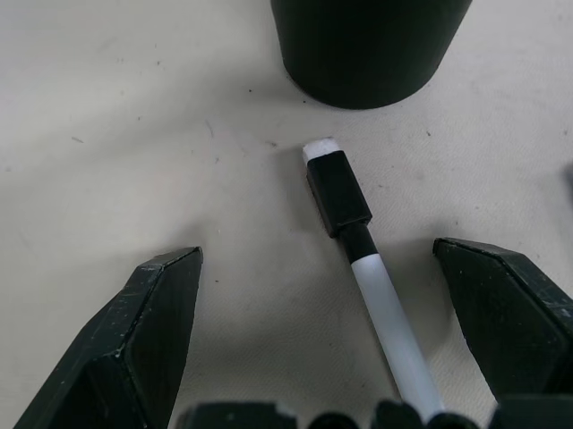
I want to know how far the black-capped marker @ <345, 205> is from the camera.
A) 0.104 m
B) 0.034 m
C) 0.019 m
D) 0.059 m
A
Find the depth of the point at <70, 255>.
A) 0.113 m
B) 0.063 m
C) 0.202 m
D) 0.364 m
A
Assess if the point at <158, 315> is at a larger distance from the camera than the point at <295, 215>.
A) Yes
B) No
B
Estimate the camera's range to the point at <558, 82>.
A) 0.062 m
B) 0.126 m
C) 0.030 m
B
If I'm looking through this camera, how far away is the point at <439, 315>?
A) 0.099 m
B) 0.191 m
A
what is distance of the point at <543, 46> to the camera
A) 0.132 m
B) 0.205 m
A
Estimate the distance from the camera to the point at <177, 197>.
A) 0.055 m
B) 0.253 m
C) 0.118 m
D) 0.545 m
C
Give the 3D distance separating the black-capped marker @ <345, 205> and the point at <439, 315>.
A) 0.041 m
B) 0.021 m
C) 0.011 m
A
